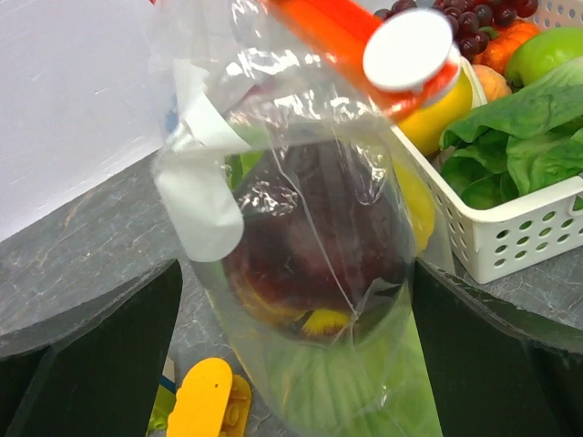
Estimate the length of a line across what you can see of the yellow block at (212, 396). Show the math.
Actual size ≈ 5.0 cm
Endpoints: (176, 396), (251, 396)
Size in pixels = 251 − 176 = 75 px
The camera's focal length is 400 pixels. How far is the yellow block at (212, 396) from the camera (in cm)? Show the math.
Distance from the camera = focal length × actual size / size in pixels = 400 × 5.0 / 75 = 26.7 cm
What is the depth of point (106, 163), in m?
0.593
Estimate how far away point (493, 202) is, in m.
0.262
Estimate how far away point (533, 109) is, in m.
0.218
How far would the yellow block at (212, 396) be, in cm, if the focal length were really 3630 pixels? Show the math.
Distance from the camera = focal length × actual size / size in pixels = 3630 × 5.0 / 75 = 242.0 cm
